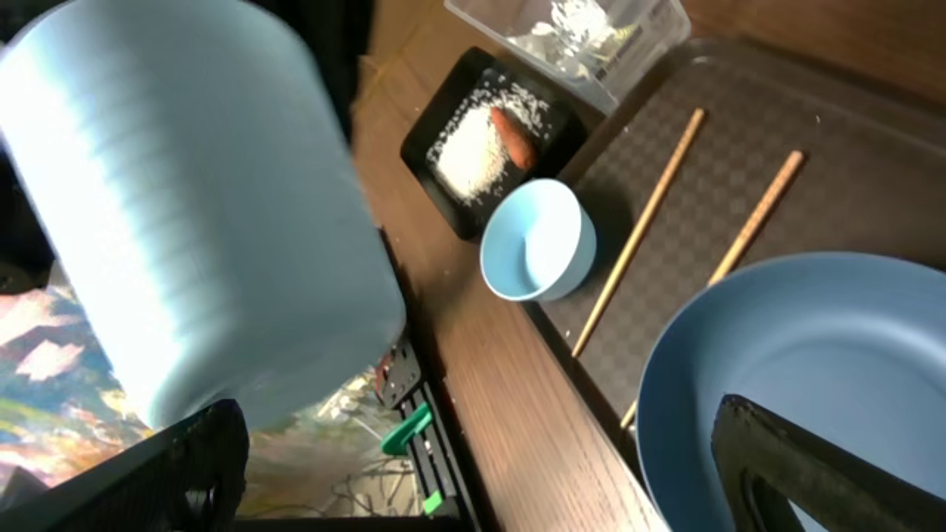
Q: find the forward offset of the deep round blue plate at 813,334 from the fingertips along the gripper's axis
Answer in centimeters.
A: 18.5cm
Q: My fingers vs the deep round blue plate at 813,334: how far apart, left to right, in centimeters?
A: right by 21.7cm
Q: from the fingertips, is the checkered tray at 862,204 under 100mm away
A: nope
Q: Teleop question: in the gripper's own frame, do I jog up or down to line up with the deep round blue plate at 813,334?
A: down
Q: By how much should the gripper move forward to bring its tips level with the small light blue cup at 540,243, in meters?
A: 0.392m
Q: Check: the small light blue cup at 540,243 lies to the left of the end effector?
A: nope
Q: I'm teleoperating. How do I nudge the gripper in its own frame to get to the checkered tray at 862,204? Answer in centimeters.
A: right by 25.4cm / down by 2.2cm / forward by 22.6cm
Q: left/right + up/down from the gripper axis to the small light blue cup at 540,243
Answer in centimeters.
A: right by 7.2cm / down by 11.7cm
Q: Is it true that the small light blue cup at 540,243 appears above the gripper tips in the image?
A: yep
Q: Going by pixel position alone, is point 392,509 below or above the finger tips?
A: below
